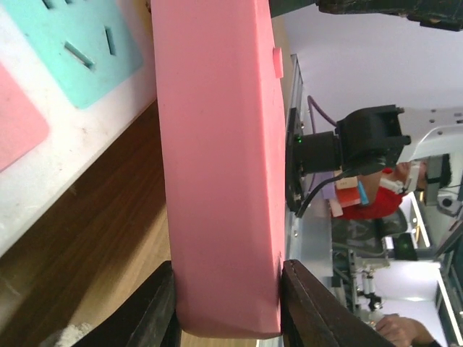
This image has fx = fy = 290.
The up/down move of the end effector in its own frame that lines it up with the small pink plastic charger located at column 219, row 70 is 6 cm up.
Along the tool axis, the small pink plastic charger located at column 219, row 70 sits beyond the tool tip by 1 cm.
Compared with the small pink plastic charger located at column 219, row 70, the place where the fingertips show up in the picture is lower.
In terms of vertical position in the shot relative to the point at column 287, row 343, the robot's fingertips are further up.
